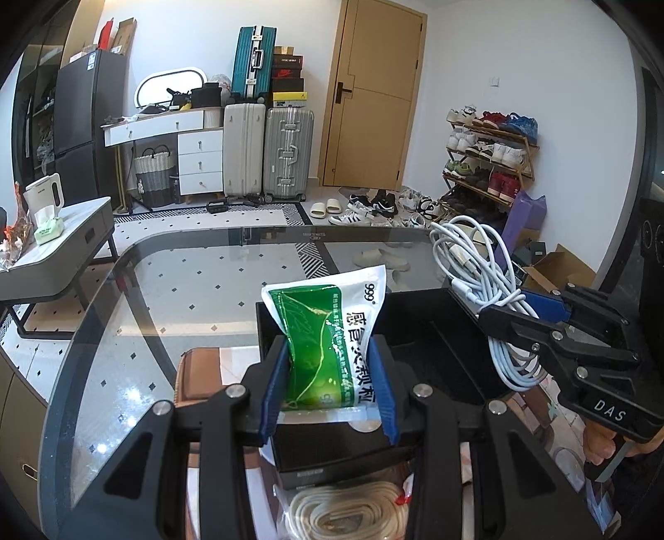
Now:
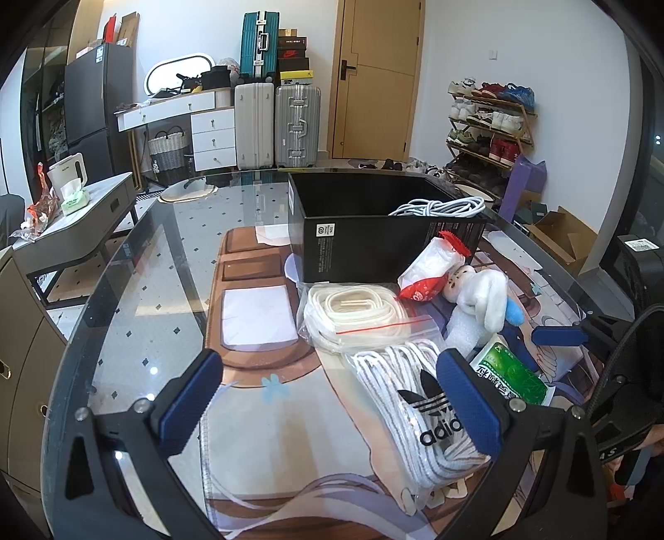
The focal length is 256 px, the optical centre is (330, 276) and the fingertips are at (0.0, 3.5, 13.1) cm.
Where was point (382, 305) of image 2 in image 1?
[380, 515]
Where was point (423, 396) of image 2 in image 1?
out of view
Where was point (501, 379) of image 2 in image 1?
out of view
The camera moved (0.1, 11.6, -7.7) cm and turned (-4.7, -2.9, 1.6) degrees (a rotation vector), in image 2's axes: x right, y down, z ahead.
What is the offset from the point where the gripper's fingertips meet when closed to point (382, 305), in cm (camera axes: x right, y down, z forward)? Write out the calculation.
Match in image 1: (380, 515)
Lens distortion: too large to triangulate
Estimated depth ≈ 19.0 cm
Right of the camera = (x - centre x) · depth / focal length = (382 - 330) · 19.0 / 256 = 3.9 cm
Down from the camera = (y - centre y) · depth / focal length = (305 - 276) · 19.0 / 256 = 2.2 cm
From the fingertips = (right, down, depth) - fingertips = (3.9, 2.2, 19.0) - (0.0, 3.5, 13.1) = (3.9, -1.3, 5.9) cm
Between the fingers? no
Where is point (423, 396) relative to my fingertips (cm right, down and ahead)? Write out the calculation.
Match in image 1: out of view, so can't triangulate
Estimated depth ≈ 12.3 cm
Right of the camera ≈ 5.1 cm
Down from the camera ≈ 6.6 cm
From the fingertips = (right, down, depth) - fingertips = (5.1, 6.6, 12.3) - (0.0, 3.5, 13.1) = (5.1, 3.1, -0.8) cm
Between the fingers? no
